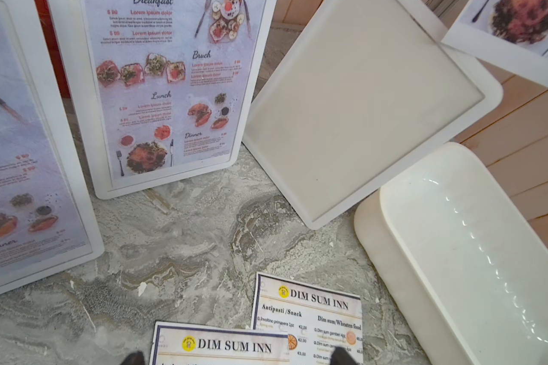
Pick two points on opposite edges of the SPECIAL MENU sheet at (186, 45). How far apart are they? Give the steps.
Physical size ≈ 13.7 cm
Endpoints: (91, 62), (257, 34)
Apparent size = √((257 - 91)² + (62 - 34)²) = 168 px
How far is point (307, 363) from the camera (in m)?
0.305
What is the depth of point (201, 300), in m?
0.296
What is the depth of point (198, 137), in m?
0.303
